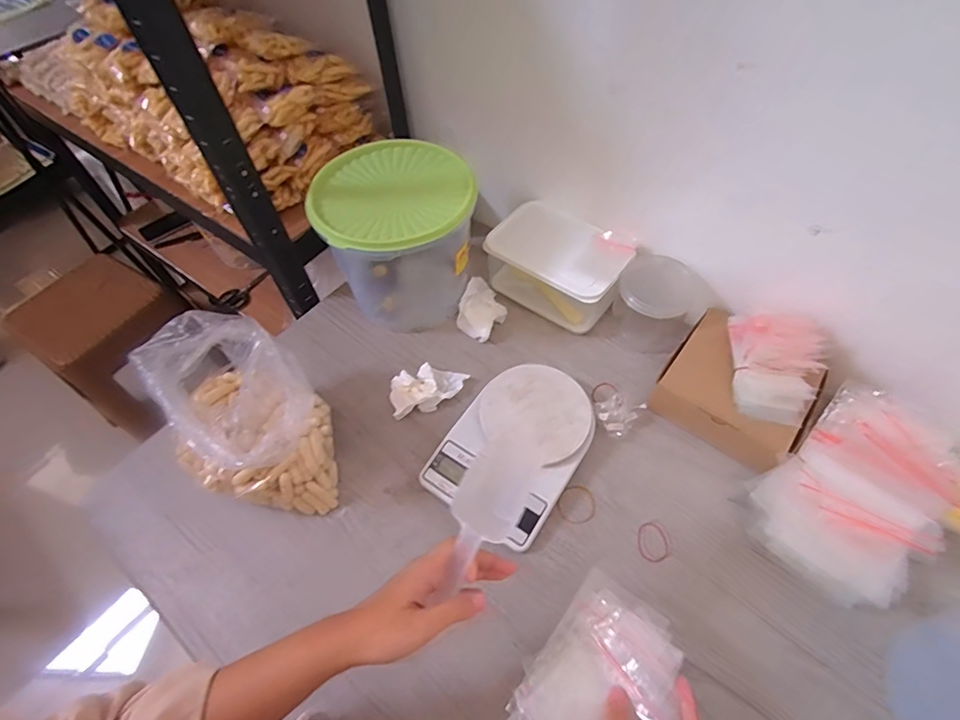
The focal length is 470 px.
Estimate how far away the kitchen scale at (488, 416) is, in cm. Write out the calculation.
Edge pixels: (588, 398), (489, 541)
Real span ≈ 21.1 cm
Span in the image = √((588 − 489)² + (541 − 398)²) = 174 px
Depth = focal length × real span / span in the image = 470 × 21.1 / 174 = 57.0 cm
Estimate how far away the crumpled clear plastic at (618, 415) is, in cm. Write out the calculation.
Edge pixels: (642, 403), (616, 436)
Real span ≈ 5.3 cm
Span in the image = √((642 − 616)² + (436 − 403)²) = 42 px
Depth = focal length × real span / span in the image = 470 × 5.3 / 42 = 59.3 cm
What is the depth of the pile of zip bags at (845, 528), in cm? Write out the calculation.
Edge pixels: (750, 490), (907, 587)
Real span ≈ 18.9 cm
Span in the image = √((907 − 750)² + (587 − 490)²) = 185 px
Depth = focal length × real span / span in the image = 470 × 18.9 / 185 = 48.0 cm
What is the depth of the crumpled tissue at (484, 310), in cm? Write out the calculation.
Edge pixels: (493, 290), (460, 330)
Real span ≈ 7.5 cm
Span in the image = √((493 − 460)² + (330 − 290)²) = 52 px
Depth = focal length × real span / span in the image = 470 × 7.5 / 52 = 67.8 cm
